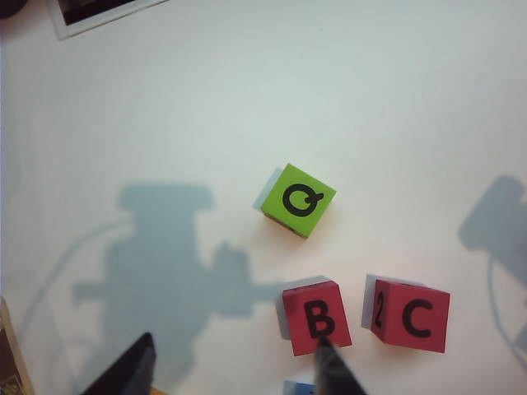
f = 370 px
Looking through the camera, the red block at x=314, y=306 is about 13 inches away.
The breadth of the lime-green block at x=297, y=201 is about 2 inches.
